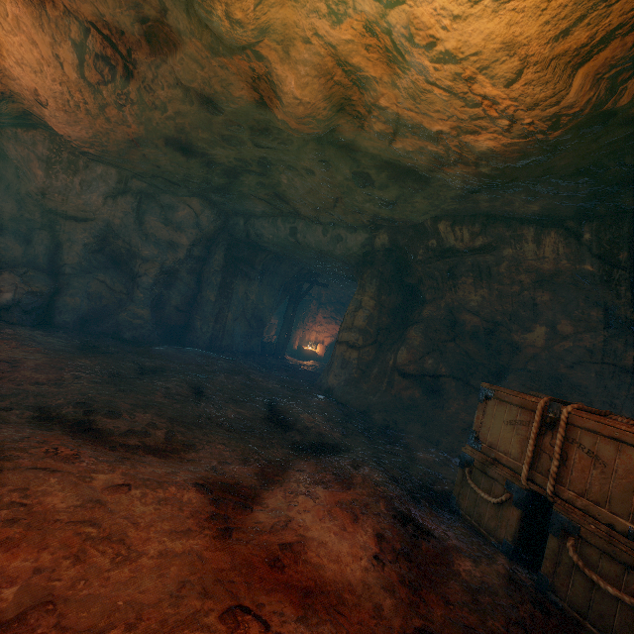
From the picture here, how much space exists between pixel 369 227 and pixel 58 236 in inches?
366

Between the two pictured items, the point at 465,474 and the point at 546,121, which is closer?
the point at 546,121

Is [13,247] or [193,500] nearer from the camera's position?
[193,500]

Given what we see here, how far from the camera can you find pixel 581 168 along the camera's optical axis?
456 centimetres

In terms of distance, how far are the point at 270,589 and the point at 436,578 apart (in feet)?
4.93

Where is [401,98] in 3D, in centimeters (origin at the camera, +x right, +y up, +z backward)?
(103, 266, -386)

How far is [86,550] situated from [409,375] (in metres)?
7.62

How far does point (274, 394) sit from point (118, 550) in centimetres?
578

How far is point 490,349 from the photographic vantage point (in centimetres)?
847

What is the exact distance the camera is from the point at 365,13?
3.06m

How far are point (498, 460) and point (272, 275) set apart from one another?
1221 centimetres

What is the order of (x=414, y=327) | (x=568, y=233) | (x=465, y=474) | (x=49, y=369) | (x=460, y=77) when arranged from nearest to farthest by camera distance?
(x=460, y=77), (x=465, y=474), (x=49, y=369), (x=568, y=233), (x=414, y=327)

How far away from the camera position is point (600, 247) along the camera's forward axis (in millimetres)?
5738

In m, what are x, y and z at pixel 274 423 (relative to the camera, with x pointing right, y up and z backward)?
(-0.75, -1.90, -5.66)

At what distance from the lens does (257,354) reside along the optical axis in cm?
1488

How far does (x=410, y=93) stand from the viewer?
3725 mm

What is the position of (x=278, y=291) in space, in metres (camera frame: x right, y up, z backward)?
(-1.82, 1.21, -15.15)

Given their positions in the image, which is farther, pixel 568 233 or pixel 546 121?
pixel 568 233

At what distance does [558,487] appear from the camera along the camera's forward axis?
3.02 m

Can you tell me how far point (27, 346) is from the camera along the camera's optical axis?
6109mm

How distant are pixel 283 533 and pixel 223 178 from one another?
8.14 metres

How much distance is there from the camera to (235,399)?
637 centimetres

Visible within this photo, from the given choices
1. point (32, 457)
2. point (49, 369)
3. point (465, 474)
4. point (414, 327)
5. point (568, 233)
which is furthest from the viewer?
point (414, 327)
